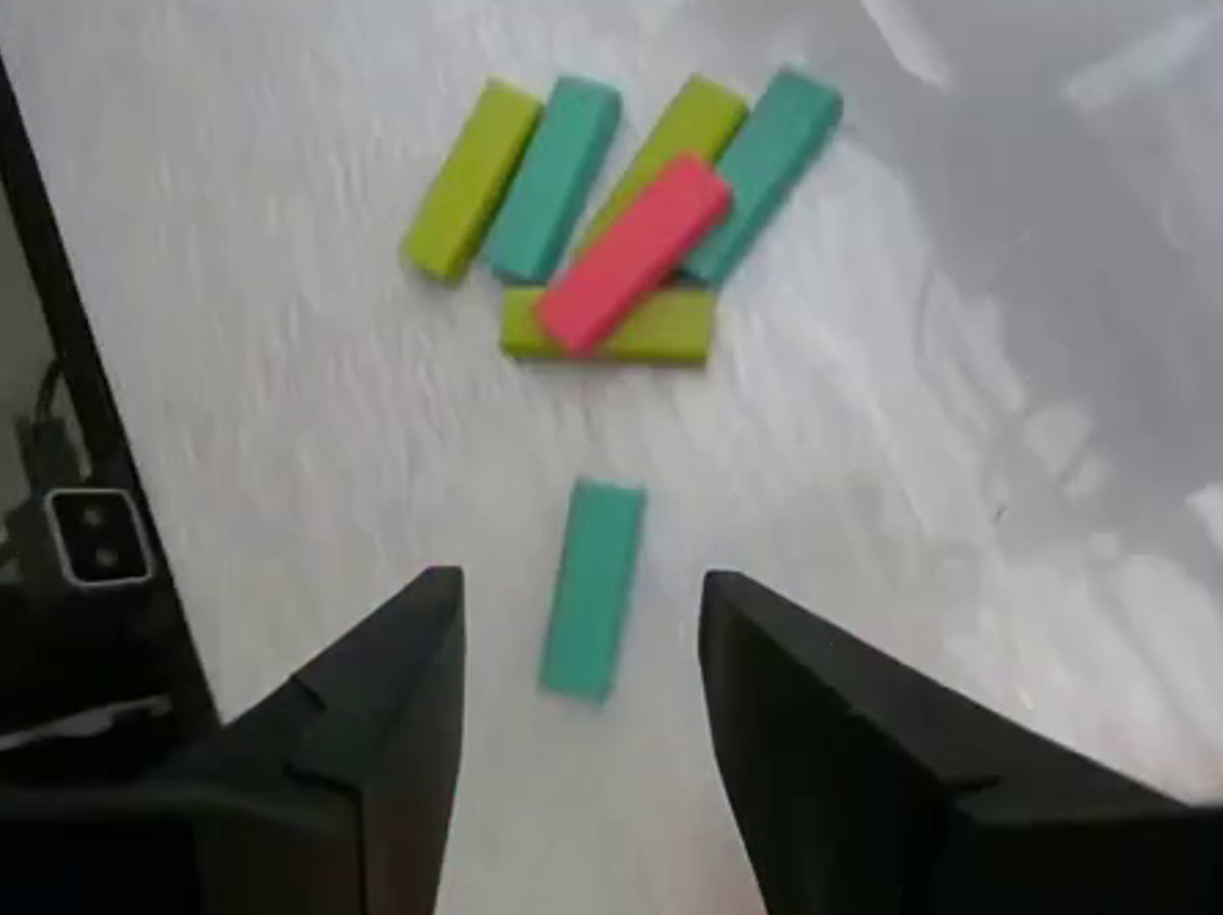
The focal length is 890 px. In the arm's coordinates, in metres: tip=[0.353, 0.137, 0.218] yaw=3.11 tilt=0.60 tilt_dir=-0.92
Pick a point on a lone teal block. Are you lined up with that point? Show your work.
Lone teal block: pixel (592, 592)
Where the gripper would land if it went straight down: (785, 565)
Offset right in the image: about -0.064 m
Offset up in the image: about -0.009 m
Image right, in the arm's axes = (cos(yaw), sin(yaw)) = (cos(3.11), sin(3.11)) = (-1.000, 0.032)
Image up, in the arm's axes = (-sin(yaw), cos(yaw)) = (-0.032, -1.000)
Move = offset right * image right + offset up * image up = -0.064 * (-1.000, 0.032) + (-0.009) * (-0.032, -1.000) = (0.064, 0.007) m
New position = tip + move = (0.353, 0.137) + (0.064, 0.007) = (0.417, 0.144) m
Distance to move = sqrt(0.064^2 + 0.007^2) = 0.064 m
Lined up (within 0.02 m)? 0.064 >= 0.02, so no
